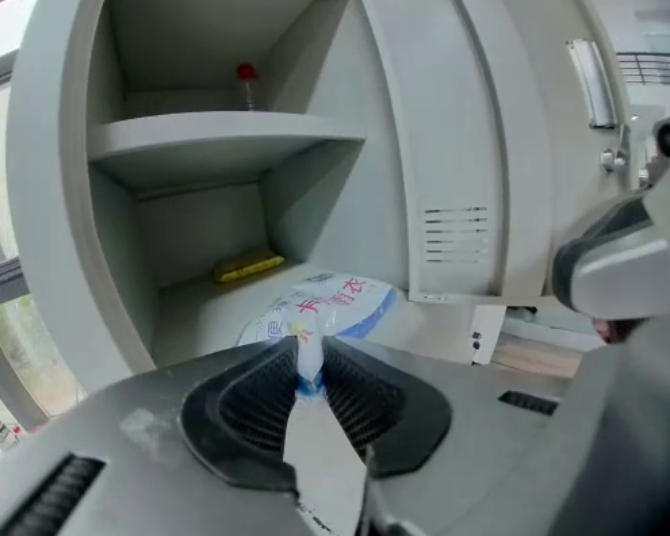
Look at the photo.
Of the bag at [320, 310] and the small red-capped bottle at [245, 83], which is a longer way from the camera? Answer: small red-capped bottle
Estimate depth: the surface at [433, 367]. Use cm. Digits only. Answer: 7.8
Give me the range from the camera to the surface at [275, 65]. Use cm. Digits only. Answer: 26.2
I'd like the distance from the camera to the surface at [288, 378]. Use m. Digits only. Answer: 0.101
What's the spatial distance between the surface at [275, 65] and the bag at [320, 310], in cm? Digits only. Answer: 43.9
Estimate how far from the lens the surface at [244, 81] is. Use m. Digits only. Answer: 0.285
